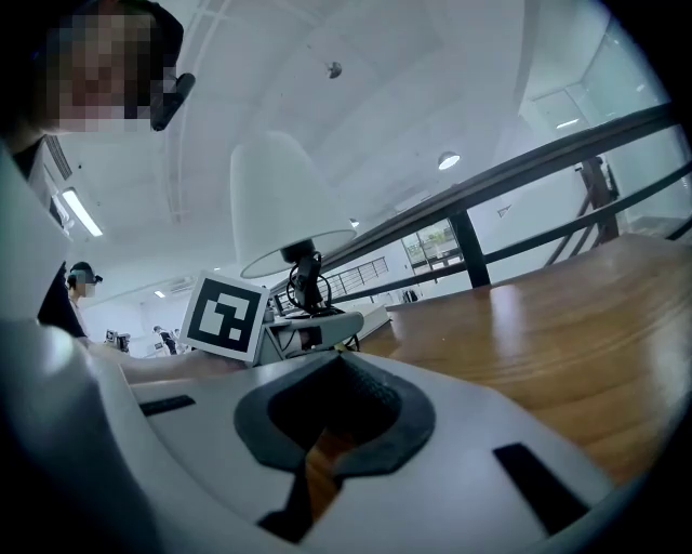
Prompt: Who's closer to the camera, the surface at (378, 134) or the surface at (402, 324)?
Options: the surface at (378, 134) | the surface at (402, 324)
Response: the surface at (402, 324)

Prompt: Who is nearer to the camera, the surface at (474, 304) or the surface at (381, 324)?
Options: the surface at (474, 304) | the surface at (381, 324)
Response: the surface at (474, 304)

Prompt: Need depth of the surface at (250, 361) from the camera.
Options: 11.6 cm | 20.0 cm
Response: 11.6 cm

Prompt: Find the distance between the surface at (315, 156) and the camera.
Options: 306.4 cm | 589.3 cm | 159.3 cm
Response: 306.4 cm

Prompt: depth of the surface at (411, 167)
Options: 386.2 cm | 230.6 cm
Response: 386.2 cm

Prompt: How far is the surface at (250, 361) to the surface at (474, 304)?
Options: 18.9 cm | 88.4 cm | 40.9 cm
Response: 40.9 cm

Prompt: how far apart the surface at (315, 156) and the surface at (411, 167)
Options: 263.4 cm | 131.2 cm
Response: 263.4 cm

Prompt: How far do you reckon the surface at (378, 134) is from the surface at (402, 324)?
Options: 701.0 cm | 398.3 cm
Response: 398.3 cm

